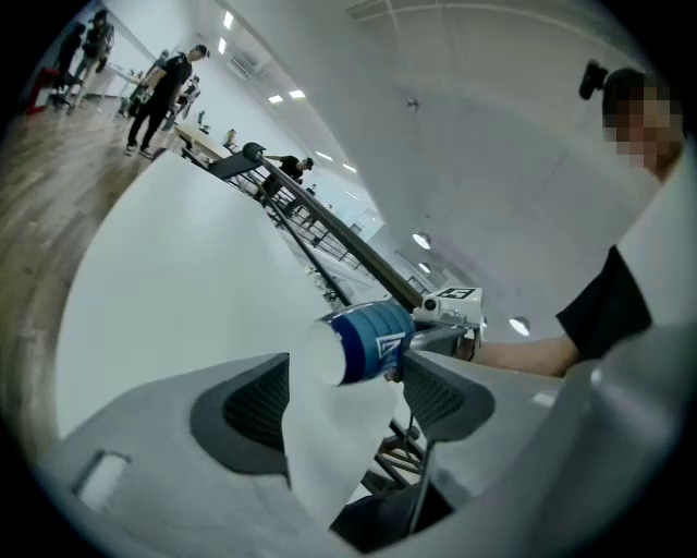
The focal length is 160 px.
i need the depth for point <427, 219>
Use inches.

About 167.0 in.

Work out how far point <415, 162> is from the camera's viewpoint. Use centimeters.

About 275.9 cm.

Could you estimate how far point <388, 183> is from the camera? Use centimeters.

About 367.1 cm.

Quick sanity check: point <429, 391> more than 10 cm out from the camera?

No.

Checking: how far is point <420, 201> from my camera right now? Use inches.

About 146.1 in.

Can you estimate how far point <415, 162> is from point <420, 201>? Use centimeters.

About 113.1 cm.

